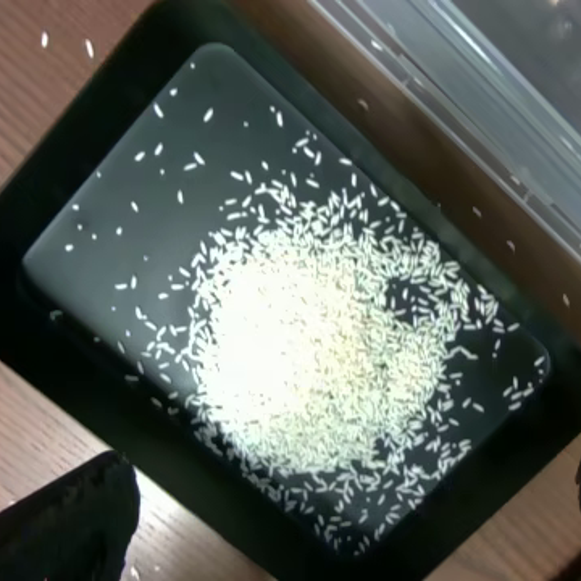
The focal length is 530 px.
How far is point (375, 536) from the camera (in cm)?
30.2
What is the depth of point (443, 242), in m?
0.270
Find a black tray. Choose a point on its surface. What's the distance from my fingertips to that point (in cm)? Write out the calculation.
Where the fingertips would meet: pixel (348, 476), depth ~ 9.5 cm
Black tray: pixel (0, 304), depth ~ 26.2 cm
Ahead = object depth - fingertip depth = 26.2 - 9.5 = 16.7 cm
Right of the fingertips ~ -17.7 cm
Down from the fingertips ~ -2.7 cm
Total distance = sqrt(ahead**2 + right**2 + down**2) = sqrt(16.7**2 + (-17.7)**2 + (-2.7)**2) = 24.5 cm
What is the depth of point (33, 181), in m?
0.233
